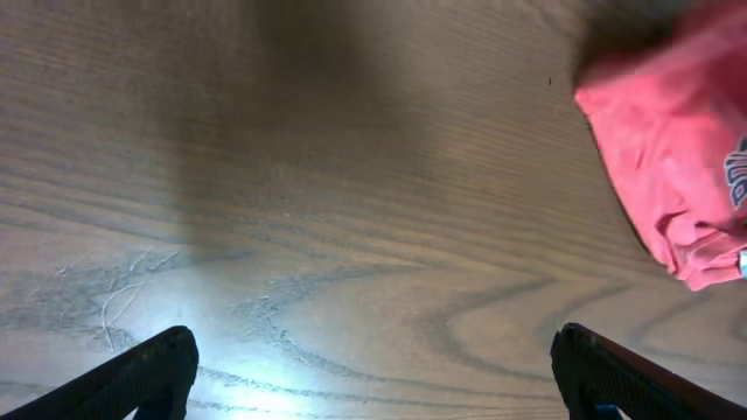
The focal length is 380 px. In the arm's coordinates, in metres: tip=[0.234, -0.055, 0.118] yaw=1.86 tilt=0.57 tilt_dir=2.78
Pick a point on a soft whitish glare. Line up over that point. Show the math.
Soft whitish glare: pixel (222, 391)
Going straight down, the gripper lands at: (291, 267)
Gap right in the picture ≈ -0.036 m
Gap up in the picture ≈ -0.066 m
Picture right, in the arm's axes = (cos(yaw), sin(yaw)) = (cos(1.86), sin(1.86)) = (-0.285, 0.958)
Picture up, in the arm's axes = (-sin(yaw), cos(yaw)) = (-0.958, -0.285)
Move = gap right · picture right + gap up · picture up = -0.036 · (-0.285, 0.958) + (-0.066) · (-0.958, -0.285) = (0.073, -0.016) m
Target = tip + move = (0.234, -0.055) + (0.073, -0.016) = (0.307, -0.071) m
Length of the move = √(0.073² + (-0.016)²) = 0.075 m
Lined up before moving (within 0.02 m)? 0.075 ≥ 0.02, so no
